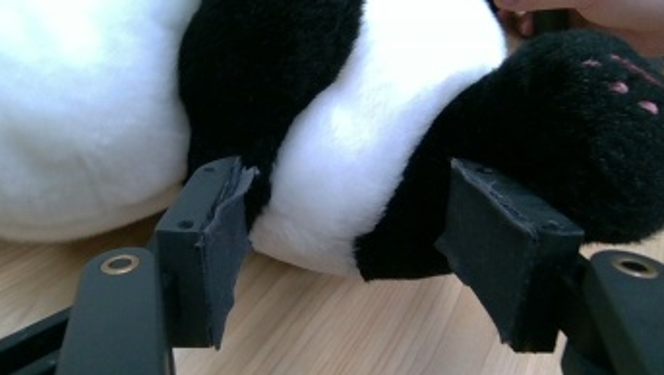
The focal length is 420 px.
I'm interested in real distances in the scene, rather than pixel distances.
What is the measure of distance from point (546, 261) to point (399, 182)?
0.128 feet

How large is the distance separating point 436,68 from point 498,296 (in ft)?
0.205

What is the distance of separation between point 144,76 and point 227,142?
3.0 cm

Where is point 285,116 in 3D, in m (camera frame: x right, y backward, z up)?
(-0.013, -0.118, 0.020)

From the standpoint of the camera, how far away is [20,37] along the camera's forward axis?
3.98 inches

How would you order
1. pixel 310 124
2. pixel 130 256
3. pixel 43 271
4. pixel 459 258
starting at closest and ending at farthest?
pixel 130 256 < pixel 459 258 < pixel 310 124 < pixel 43 271

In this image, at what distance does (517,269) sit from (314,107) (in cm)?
6.7

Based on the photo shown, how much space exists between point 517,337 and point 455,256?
0.96 inches

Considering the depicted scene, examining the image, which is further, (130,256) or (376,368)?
(376,368)

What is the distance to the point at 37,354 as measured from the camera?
2.40 inches

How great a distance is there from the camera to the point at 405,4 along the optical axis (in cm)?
11.7

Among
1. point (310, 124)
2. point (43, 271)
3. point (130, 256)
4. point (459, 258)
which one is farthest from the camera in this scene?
point (43, 271)

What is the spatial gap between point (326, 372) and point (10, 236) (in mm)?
114

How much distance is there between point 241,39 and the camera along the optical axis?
11.3 centimetres

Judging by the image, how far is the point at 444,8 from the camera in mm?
120

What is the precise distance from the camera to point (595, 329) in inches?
2.62

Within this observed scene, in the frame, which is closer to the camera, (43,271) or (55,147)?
(55,147)

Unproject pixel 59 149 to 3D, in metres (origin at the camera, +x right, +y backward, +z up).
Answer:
(-0.074, -0.109, 0.010)

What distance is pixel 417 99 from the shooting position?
0.358ft

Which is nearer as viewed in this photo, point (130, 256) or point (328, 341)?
point (130, 256)

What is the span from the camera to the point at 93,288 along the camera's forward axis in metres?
0.061

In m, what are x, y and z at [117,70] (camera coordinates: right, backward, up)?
(-0.059, -0.110, 0.032)

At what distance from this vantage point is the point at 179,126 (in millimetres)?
123
